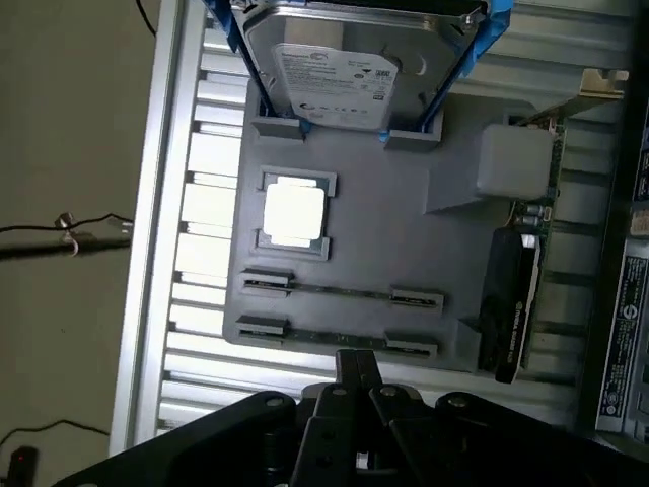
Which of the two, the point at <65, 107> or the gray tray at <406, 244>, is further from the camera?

point at <65, 107>

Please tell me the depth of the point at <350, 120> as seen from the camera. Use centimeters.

27.1

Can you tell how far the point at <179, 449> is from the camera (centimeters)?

8.0

